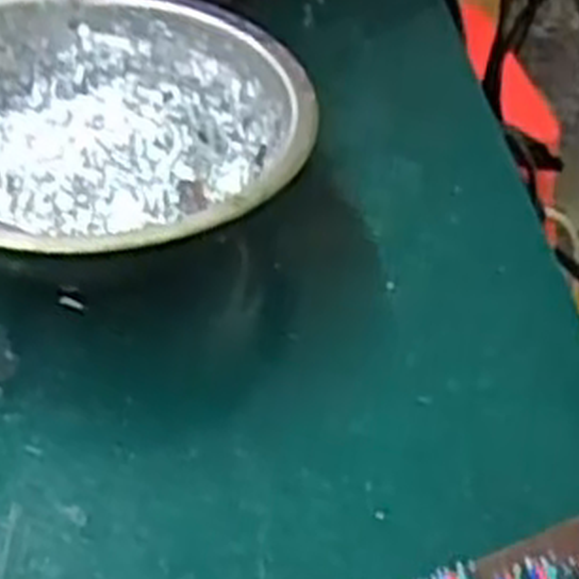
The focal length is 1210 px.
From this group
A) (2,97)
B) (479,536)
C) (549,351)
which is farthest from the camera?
(2,97)

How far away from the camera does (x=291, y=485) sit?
291 millimetres

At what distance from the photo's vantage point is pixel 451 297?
13.66 inches

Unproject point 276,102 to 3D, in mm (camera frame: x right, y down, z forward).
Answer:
(-4, -55, 363)

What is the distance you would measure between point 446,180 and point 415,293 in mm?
56

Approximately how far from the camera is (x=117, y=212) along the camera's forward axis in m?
0.345

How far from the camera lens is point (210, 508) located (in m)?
0.285

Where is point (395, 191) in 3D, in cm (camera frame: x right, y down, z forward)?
(3.2, -3.0, 38.3)

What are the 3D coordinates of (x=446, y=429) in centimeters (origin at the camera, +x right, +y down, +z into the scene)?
(3.9, 3.5, 31.0)

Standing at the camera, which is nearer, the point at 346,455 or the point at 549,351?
the point at 346,455

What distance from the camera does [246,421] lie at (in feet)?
1.014

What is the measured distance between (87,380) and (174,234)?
46mm

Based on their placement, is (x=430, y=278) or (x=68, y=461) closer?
(x=68, y=461)

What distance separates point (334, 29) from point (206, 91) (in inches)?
3.57

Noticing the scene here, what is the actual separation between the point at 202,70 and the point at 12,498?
0.165m

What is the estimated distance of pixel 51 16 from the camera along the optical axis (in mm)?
394

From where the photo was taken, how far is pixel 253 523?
0.926ft

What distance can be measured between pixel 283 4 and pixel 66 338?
0.660 ft

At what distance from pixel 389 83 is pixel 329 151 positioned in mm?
43

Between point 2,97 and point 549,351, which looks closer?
point 549,351

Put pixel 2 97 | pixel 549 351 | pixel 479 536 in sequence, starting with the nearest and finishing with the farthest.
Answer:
pixel 479 536 → pixel 549 351 → pixel 2 97

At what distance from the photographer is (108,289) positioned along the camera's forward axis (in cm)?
33.9

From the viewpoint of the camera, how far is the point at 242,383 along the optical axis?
1.056 feet
